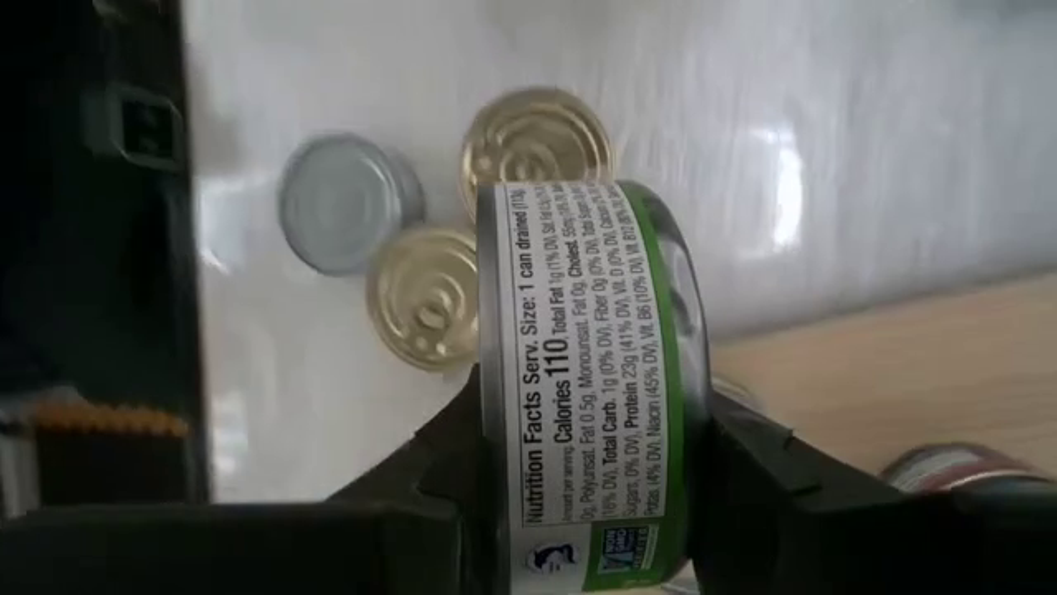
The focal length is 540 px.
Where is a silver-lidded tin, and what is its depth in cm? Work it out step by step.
Position in the image: (592, 316)
Edge pixels: (482, 388), (707, 383)
Size in pixels = √((707 − 482)² + (388 − 383)²) = 225 px
Real size ≈ 3.4 cm
Depth = focal length × real size ÷ size in pixels = 540 × 3.4 ÷ 225 = 8.2 cm
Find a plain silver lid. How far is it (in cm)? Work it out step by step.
Position in the image: (350, 197)
Edge pixels: (293, 248), (389, 155)
Size in pixels = √((389 − 293)² + (248 − 155)²) = 134 px
Real size ≈ 8.5 cm
Depth = focal length × real size ÷ size in pixels = 540 × 8.5 ÷ 134 = 34.3 cm
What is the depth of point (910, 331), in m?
0.250
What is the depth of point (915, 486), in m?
0.236
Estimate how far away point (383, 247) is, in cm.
31.8
